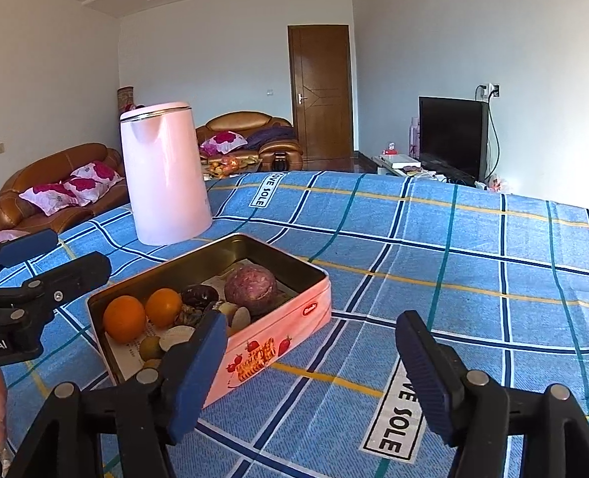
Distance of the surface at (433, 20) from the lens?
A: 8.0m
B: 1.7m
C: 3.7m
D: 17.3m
B
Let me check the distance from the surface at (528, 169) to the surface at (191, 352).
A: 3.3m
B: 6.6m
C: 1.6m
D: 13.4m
C
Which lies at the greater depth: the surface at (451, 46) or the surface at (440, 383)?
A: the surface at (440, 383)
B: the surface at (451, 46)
B
